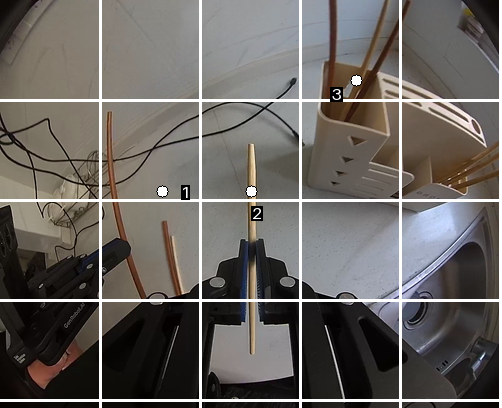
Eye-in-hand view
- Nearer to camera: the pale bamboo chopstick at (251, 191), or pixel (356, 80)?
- The pale bamboo chopstick at (251, 191)
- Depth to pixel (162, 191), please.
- 35.4 cm
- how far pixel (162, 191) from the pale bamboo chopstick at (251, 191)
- 29.0 cm
